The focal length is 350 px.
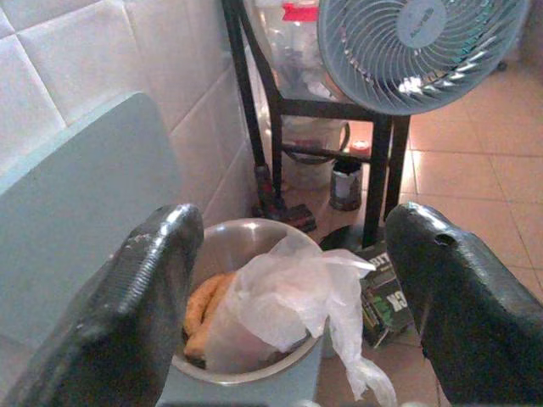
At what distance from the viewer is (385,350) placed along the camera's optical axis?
780 mm

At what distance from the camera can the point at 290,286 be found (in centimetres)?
42.9

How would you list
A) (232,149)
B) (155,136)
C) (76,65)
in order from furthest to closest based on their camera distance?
1. (232,149)
2. (155,136)
3. (76,65)

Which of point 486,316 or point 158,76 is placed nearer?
point 486,316

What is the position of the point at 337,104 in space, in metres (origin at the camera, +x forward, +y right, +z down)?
(0.799, 0.142, -0.224)

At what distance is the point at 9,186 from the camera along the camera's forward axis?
0.339 metres

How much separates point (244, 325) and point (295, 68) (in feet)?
1.923

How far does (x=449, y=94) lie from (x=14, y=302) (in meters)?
0.558

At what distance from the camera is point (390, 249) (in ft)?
0.340

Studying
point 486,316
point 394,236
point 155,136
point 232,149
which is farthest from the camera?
point 232,149

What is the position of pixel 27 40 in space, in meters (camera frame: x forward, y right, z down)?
(0.374, -0.268, -0.174)

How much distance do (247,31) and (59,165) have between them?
0.577 meters

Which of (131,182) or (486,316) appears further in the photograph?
(131,182)

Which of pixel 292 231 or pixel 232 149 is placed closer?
pixel 292 231

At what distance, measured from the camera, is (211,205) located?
81.0 centimetres

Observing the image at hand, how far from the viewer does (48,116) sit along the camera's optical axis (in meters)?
0.402

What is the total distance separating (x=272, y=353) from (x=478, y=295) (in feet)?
1.388

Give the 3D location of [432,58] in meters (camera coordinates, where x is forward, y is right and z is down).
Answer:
(0.434, 0.196, -0.180)

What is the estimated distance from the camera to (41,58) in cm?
38.8

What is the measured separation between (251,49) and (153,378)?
0.869 meters

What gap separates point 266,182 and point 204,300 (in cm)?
48.3

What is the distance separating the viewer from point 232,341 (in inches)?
18.39

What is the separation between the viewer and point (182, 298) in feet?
0.281
